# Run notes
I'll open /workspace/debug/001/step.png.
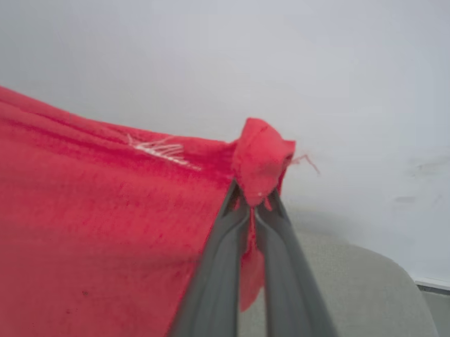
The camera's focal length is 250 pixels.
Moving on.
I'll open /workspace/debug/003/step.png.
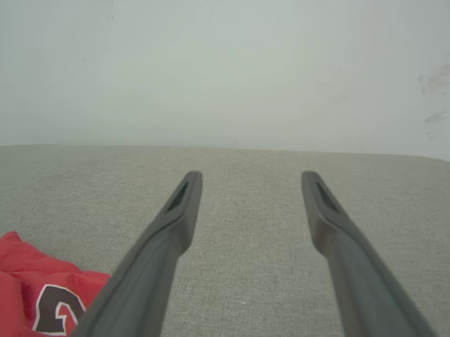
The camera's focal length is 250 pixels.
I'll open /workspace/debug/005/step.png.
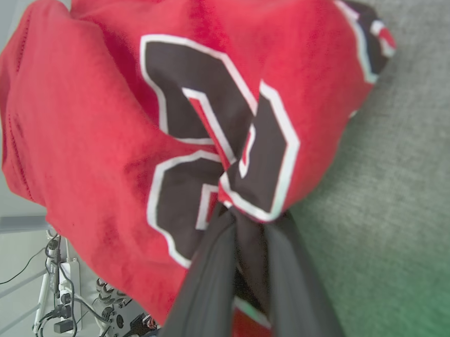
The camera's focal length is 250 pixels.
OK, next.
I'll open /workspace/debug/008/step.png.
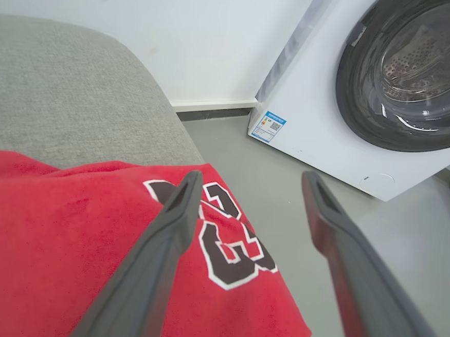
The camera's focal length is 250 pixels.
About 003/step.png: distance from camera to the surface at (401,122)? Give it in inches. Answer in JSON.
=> {"estimate_in": 21.6}
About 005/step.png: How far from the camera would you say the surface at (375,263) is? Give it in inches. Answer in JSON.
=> {"estimate_in": 2.8}
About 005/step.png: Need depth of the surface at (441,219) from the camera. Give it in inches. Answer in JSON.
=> {"estimate_in": 2.4}
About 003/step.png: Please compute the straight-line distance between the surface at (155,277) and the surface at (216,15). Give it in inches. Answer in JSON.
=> {"estimate_in": 23.0}
